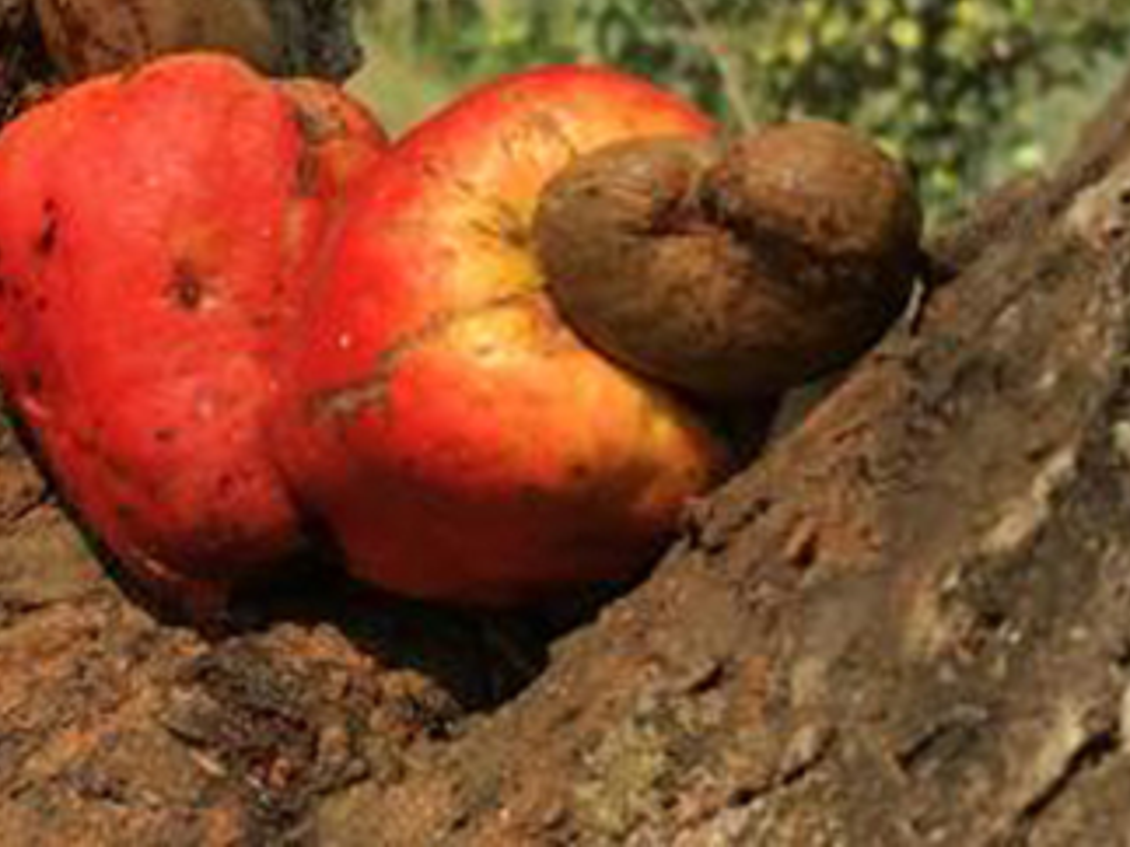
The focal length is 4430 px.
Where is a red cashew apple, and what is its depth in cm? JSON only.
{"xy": [159, 302], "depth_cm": 43.1}
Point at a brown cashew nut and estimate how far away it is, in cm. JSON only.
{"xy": [732, 257], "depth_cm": 40.1}
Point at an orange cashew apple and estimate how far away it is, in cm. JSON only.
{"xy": [484, 362], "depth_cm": 41.1}
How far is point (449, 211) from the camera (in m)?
0.419
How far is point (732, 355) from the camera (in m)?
0.406
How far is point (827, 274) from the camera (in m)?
0.398
